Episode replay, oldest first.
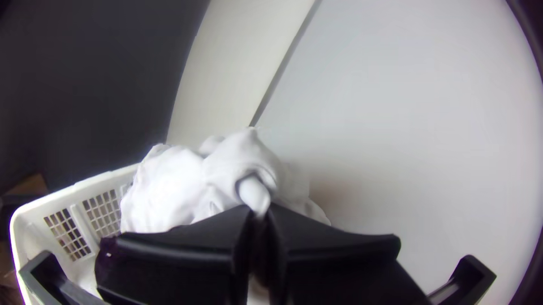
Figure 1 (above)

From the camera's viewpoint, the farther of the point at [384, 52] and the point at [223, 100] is the point at [223, 100].
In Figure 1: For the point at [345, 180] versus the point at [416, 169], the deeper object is the point at [345, 180].
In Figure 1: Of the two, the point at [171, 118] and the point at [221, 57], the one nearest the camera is the point at [221, 57].
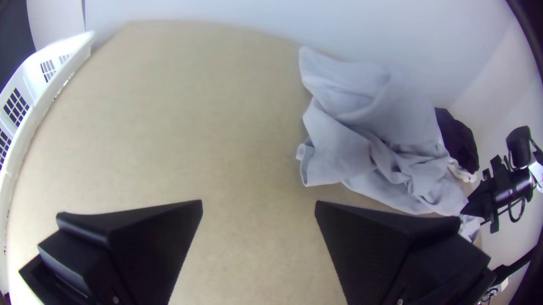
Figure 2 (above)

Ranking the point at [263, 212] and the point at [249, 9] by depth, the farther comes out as the point at [249, 9].
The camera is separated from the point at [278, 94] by 275 mm.
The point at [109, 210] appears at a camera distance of 140 mm.
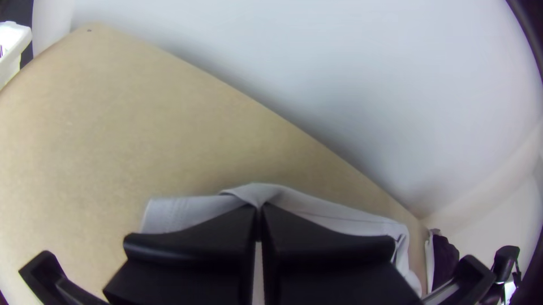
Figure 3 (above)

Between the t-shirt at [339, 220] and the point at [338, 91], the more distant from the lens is the point at [338, 91].
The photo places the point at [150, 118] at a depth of 147 mm.
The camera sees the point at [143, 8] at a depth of 305 mm.
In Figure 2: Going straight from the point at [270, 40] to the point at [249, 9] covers 114 mm.
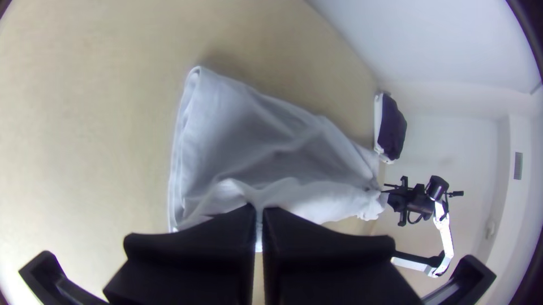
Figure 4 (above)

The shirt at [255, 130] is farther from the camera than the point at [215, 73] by 46 mm.
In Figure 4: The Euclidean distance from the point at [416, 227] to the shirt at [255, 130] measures 1545 mm.
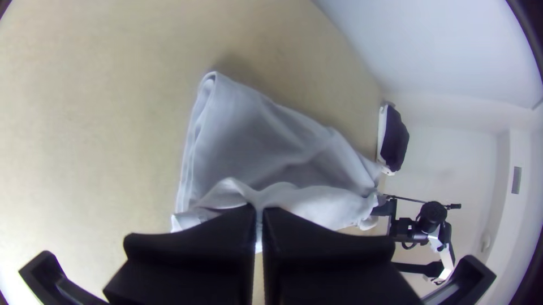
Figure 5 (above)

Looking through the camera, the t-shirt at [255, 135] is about 178 mm away.
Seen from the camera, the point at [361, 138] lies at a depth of 452 mm.
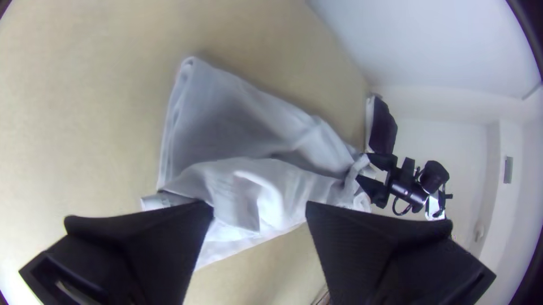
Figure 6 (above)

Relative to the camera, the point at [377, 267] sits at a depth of 48 mm.
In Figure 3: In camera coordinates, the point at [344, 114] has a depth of 449 mm.
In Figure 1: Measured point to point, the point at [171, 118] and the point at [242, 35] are 724 mm apart.
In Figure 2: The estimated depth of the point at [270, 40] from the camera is 372 mm.
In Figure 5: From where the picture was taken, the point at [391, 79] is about 807 mm away.
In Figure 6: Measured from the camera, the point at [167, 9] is 120 mm away.
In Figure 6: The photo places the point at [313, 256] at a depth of 370 mm.
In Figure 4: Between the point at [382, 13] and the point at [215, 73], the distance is 648 mm.
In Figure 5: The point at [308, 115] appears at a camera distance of 265 mm.
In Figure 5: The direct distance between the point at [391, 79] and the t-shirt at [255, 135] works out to 1039 mm.
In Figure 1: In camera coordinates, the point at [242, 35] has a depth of 724 mm.
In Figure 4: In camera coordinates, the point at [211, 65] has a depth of 174 mm.
